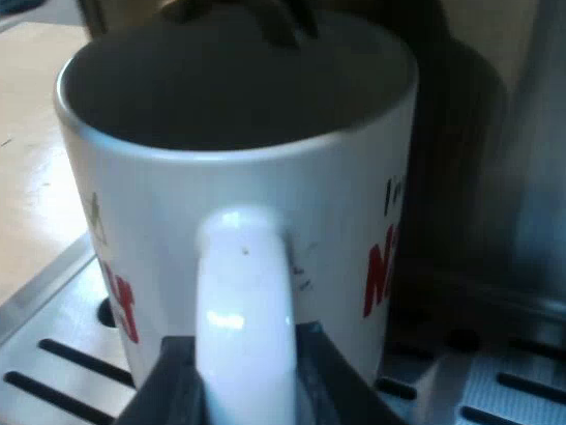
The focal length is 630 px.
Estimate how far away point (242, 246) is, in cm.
11.6
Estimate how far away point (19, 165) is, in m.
0.434
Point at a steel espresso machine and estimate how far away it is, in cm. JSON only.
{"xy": [466, 396], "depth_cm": 17.9}
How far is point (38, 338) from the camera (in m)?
0.218
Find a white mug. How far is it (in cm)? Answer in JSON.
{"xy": [242, 220], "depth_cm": 12.2}
